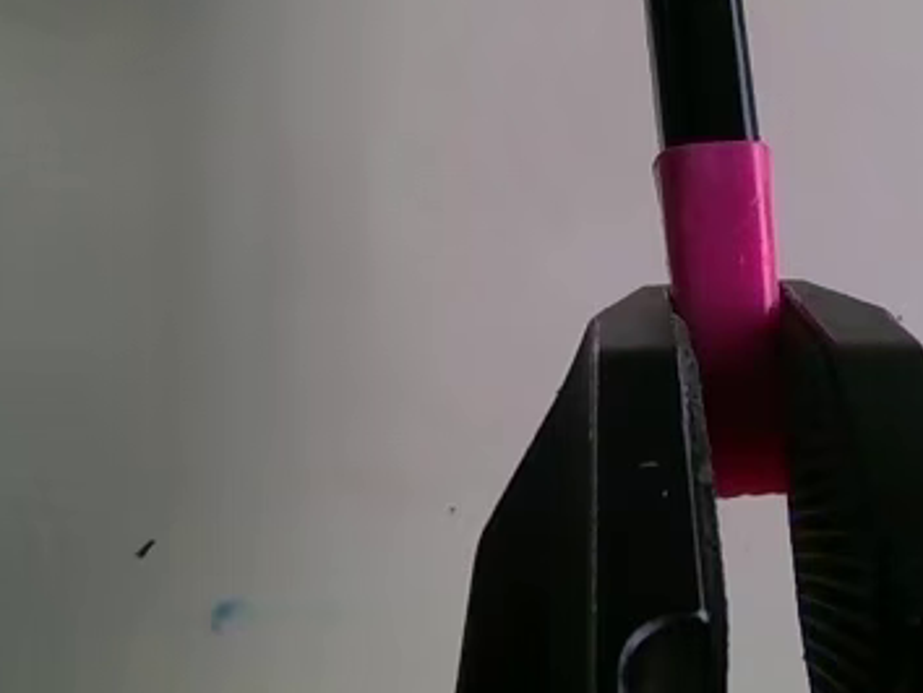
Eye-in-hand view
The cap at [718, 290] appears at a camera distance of 9.1 centimeters.
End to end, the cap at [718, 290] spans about 3.1 centimeters.
